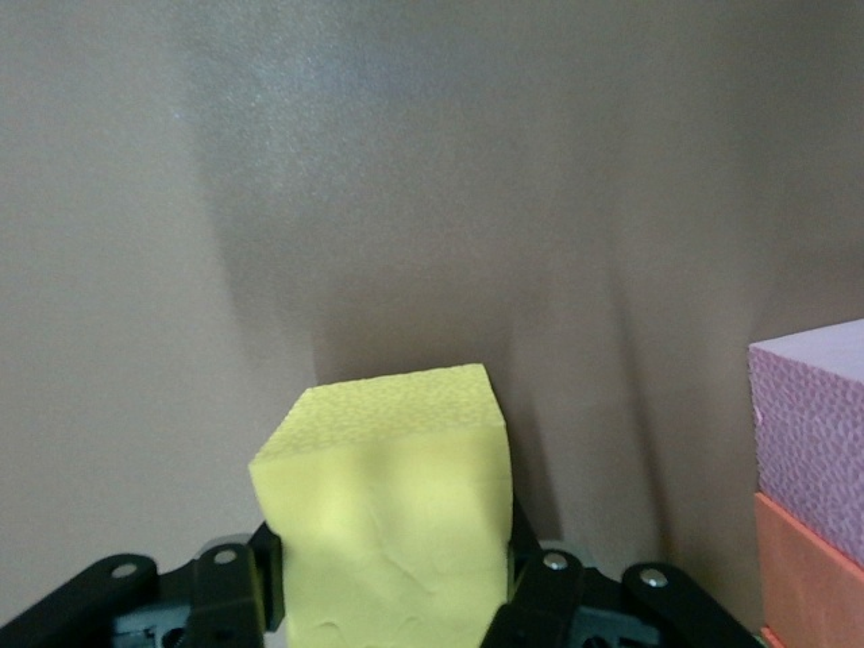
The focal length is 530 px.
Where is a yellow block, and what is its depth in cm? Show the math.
Pixel: (382, 479)
Edge pixels: (277, 533), (510, 500)
Size in pixels = sqrt((510 - 277)^2 + (533 - 500)^2) = 235 px
True size ≈ 5.4 cm
Depth = focal length * true size / size in pixels = 530 * 5.4 / 235 = 12.2 cm
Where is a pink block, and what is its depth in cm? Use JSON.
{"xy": [805, 374], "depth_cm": 16.1}
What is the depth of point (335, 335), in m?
0.180
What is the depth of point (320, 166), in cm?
16.9
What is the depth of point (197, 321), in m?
0.177
